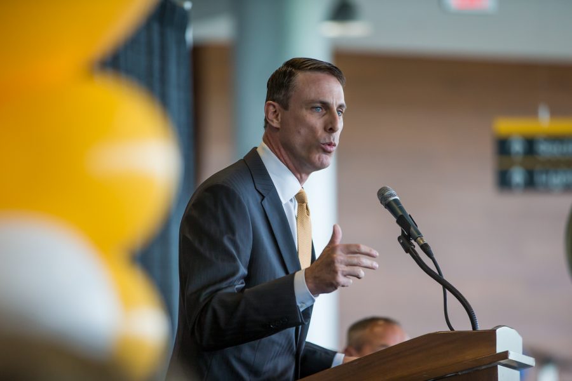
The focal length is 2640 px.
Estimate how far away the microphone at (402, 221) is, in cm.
524.5
